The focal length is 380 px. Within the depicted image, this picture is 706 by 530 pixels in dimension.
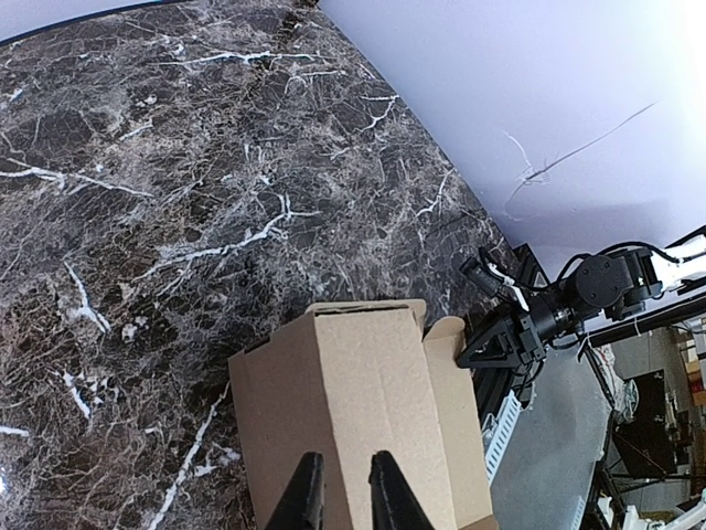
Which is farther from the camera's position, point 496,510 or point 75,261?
point 496,510

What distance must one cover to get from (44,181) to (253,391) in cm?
26.7

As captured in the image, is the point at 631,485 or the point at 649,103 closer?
the point at 649,103

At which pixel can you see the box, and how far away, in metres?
(364, 420), 0.170 metres

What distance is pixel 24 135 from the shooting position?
260 millimetres

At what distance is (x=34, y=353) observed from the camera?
0.729ft

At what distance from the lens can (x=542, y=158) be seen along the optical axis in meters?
0.650

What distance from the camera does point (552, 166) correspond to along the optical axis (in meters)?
0.647

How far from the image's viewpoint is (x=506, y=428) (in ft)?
1.665

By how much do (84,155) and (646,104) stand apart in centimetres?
82.4

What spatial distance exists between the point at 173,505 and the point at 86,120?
36.9 centimetres

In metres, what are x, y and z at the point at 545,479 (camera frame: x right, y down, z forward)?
(0.357, 0.377, 0.531)

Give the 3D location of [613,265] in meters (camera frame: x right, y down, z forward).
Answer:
(0.288, -0.001, 0.333)

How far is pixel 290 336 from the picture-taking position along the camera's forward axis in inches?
7.83

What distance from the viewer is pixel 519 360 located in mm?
417

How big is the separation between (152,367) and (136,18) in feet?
1.457

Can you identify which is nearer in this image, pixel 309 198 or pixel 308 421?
pixel 308 421

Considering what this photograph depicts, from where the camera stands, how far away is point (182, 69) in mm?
397
